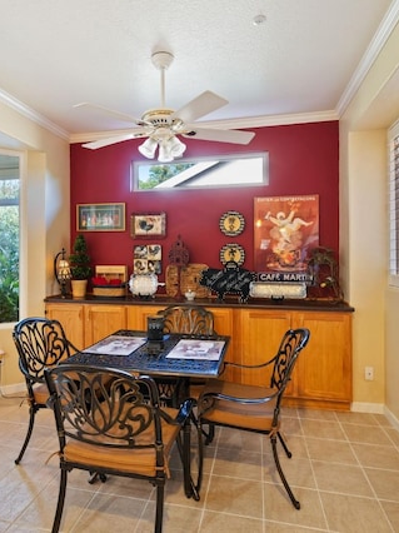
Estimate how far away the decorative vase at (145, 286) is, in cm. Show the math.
Opposite edges: (128, 284), (158, 284)
Physical size ≈ 31.6 cm
Size in the image = 158 - 128 = 30 px
Focal length ≈ 350 px
Distance from the camera = focal length * physical size / size in the image = 350 * 31.6 / 30 = 368.7 cm
